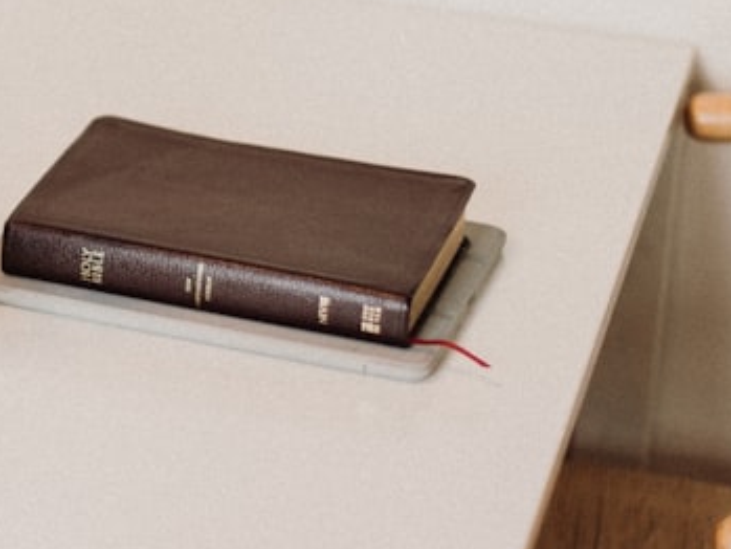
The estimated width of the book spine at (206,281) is 0.03 meters.
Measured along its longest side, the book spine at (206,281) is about 0.22 meters.
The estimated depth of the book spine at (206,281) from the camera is 1.74 meters.
